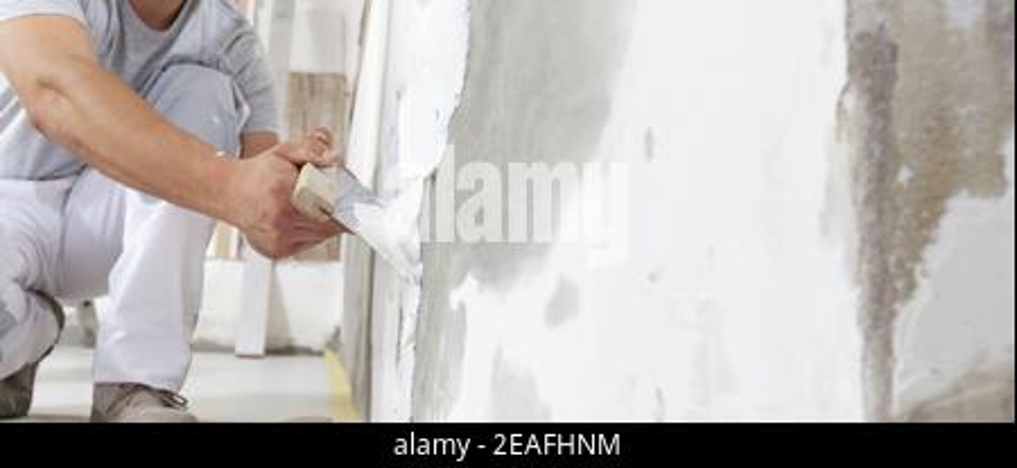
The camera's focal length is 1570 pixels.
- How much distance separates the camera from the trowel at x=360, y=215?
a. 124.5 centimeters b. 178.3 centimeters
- b
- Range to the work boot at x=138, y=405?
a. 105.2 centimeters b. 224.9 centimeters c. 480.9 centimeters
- b
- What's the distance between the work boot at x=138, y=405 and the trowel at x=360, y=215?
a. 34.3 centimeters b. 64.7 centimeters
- b
